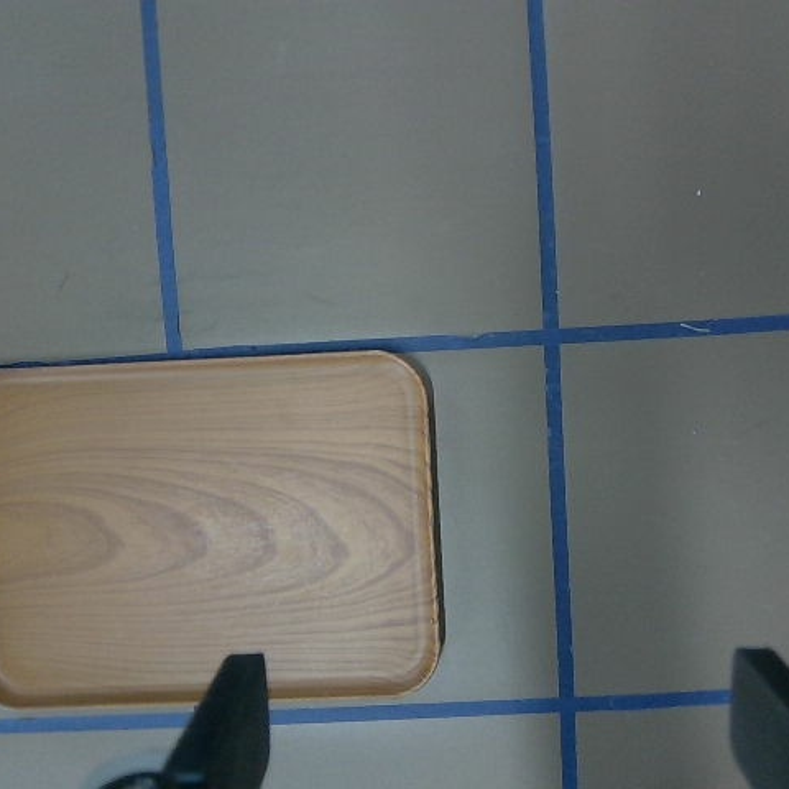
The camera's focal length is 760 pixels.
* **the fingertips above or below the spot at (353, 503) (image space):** below
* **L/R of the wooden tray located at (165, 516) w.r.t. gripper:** left
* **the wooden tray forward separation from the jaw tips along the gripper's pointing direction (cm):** 34
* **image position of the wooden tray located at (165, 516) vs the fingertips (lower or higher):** higher
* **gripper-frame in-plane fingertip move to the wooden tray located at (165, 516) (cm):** 19 left, 6 down
